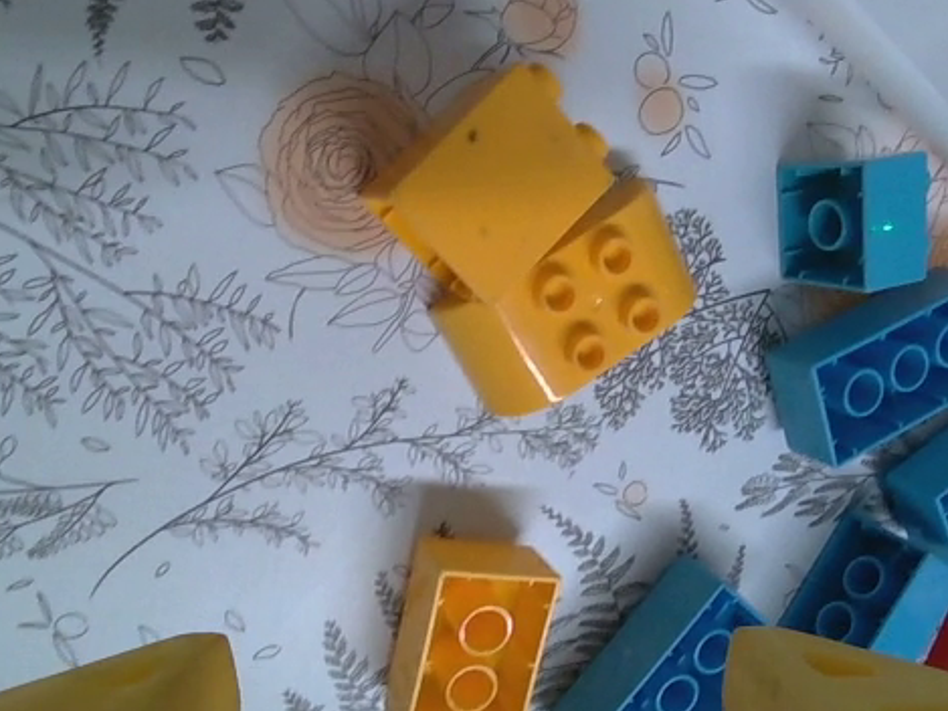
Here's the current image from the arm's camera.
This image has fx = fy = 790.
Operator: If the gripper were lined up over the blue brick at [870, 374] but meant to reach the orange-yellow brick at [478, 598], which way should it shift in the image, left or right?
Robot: left
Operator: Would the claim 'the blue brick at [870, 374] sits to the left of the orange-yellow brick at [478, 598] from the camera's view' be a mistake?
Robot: yes
